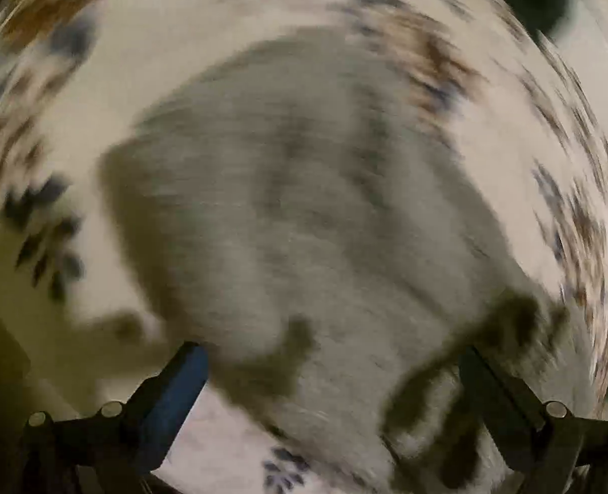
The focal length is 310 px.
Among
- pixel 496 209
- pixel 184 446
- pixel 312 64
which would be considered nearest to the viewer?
pixel 184 446

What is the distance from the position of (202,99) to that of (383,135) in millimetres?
114

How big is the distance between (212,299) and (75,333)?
0.262 ft

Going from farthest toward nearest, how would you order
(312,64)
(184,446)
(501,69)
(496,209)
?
(501,69) > (496,209) > (312,64) > (184,446)

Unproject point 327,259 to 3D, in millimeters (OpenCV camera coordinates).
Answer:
(13, 7, 171)

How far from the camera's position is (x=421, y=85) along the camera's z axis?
212mm

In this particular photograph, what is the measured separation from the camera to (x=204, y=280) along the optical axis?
14.7 cm

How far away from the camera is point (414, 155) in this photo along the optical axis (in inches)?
7.58

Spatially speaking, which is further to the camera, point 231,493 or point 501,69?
point 501,69

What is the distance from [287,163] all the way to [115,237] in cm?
10.2

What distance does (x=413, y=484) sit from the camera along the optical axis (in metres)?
0.168

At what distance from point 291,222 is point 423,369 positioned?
13.0 centimetres

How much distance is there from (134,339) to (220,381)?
0.166ft

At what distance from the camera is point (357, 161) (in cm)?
17.9

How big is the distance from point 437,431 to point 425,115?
234mm

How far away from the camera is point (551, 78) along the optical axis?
51.9cm

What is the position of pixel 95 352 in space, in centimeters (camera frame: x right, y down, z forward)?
(-10.9, 5.3, 12.6)

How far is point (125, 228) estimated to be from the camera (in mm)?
141

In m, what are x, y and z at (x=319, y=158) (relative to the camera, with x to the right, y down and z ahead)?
(0.008, -0.051, 0.172)

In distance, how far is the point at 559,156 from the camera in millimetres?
357

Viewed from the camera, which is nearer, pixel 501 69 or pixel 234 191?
pixel 234 191

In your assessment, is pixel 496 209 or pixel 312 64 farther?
pixel 496 209

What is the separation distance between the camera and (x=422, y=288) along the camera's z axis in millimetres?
192
